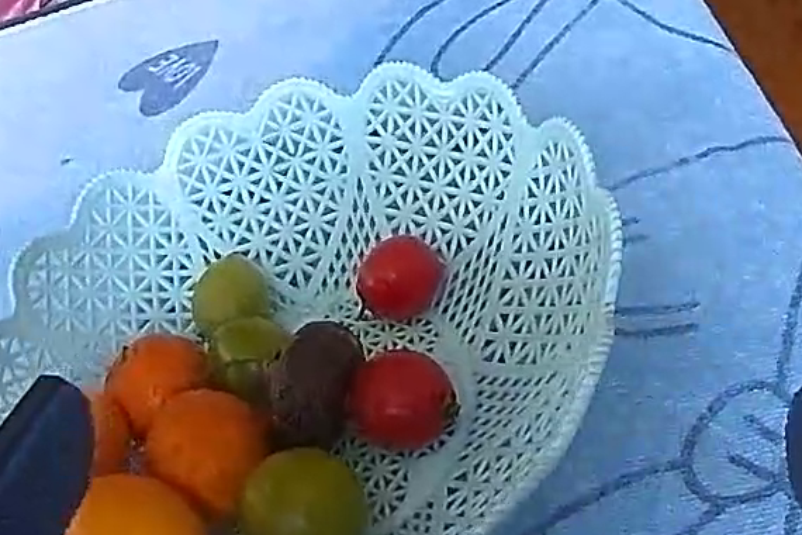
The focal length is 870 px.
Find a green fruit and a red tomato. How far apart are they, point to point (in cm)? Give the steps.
Green fruit: at (304, 513), depth ≈ 20.4 cm
Red tomato: at (398, 399), depth ≈ 23.0 cm
Difference across the image ≈ 3.3 cm
Depth difference = 23.0 - 20.4 = 2.6 cm
Straight-line distance = √(difference across the image² + depth difference²) = √(3.3² + 2.6²) = 4.2 cm
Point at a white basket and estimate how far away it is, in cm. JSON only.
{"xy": [297, 182], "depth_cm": 32.3}
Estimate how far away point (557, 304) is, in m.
0.239
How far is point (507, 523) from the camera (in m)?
0.221
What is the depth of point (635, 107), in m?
0.362
